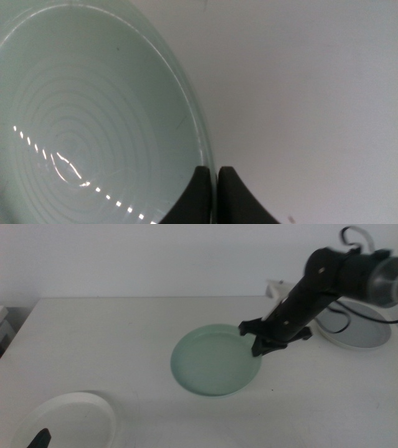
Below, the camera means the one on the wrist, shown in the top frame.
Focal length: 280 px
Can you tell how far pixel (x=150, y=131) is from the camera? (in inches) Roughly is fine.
8 inches.
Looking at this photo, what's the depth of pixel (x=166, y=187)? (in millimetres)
191 millimetres.
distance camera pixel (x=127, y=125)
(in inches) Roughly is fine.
8 inches.
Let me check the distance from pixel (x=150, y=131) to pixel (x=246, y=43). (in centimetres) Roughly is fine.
9 centimetres.
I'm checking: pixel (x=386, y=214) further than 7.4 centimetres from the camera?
Yes.
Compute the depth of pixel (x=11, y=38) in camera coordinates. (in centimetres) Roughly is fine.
20 centimetres.
